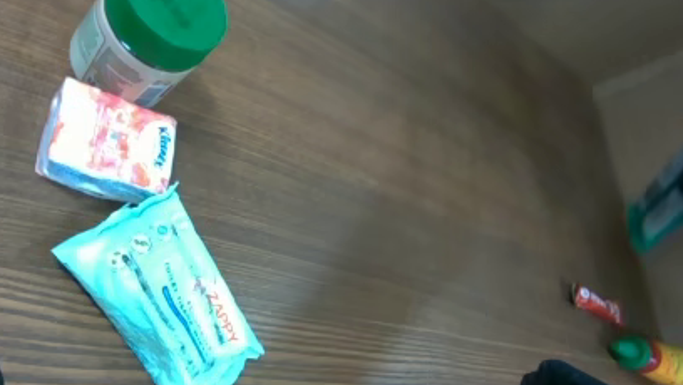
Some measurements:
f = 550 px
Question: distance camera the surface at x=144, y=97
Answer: 317 mm

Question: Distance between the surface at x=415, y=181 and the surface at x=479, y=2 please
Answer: 403 mm

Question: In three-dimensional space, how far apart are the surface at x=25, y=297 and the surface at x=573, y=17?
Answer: 868 mm

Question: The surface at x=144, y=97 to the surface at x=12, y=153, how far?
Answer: 81 mm

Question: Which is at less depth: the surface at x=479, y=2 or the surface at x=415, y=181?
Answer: The surface at x=415, y=181

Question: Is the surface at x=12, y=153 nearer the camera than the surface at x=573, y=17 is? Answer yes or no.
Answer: Yes

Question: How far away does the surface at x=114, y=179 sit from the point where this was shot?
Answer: 288 mm

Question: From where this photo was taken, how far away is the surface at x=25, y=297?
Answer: 260 mm

